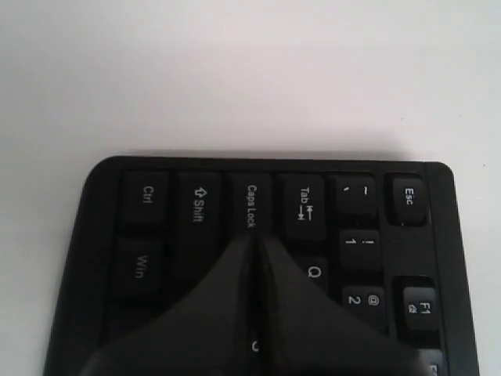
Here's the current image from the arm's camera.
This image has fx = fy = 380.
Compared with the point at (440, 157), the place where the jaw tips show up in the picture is lower.
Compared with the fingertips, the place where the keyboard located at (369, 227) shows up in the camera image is higher.
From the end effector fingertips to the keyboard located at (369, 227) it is 4.8 cm.
